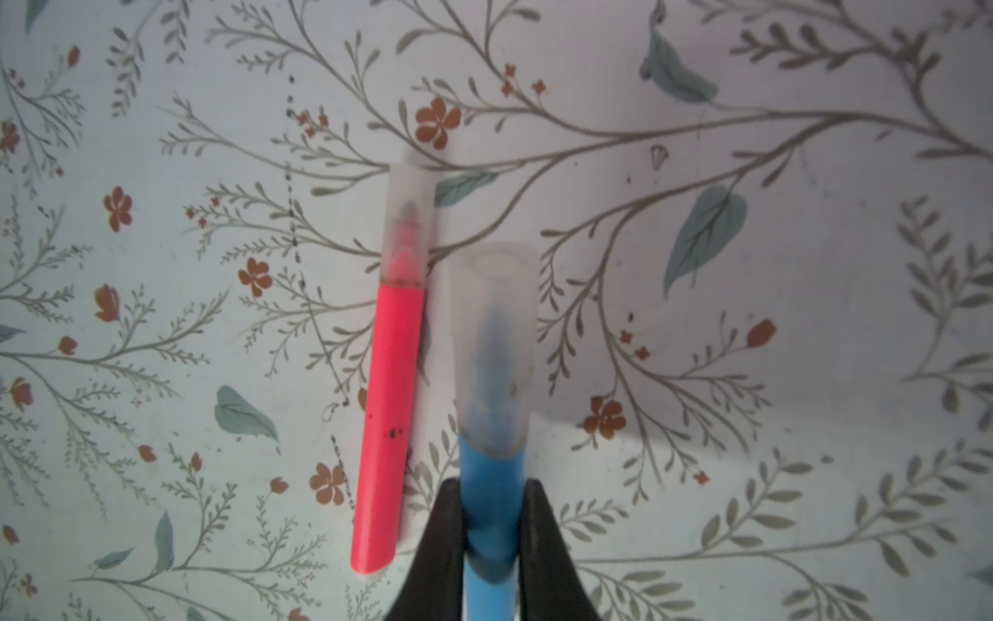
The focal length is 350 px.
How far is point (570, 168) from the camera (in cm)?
10.9
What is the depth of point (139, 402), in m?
0.154
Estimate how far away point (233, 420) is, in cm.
14.4
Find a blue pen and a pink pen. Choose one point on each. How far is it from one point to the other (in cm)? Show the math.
Blue pen: at (487, 505), depth ≈ 7.6 cm
Pink pen: at (398, 343), depth ≈ 11.3 cm
Gap in the image plane ≈ 4.1 cm
Depth gap = 11.3 - 7.6 = 3.7 cm
Total distance = sqrt(gap in the image plane^2 + depth gap^2) = sqrt(4.1^2 + 3.7^2) = 5.5 cm
